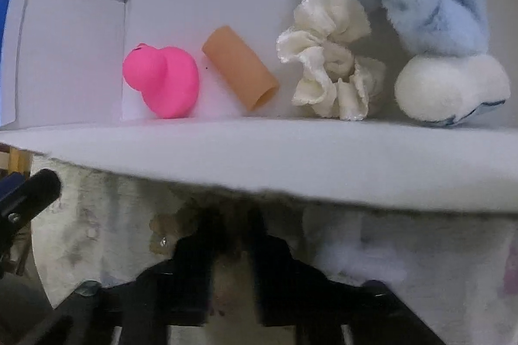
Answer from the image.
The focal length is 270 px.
Query: Distance of the pink rubber duck from the lens (centimeters)?
Result: 14.9 cm
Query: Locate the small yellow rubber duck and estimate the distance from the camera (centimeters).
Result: The camera can't see the small yellow rubber duck from here.
Query: Report the depth value at the cream scrunchie. Answer in centimeters.
Result: 9.7 cm
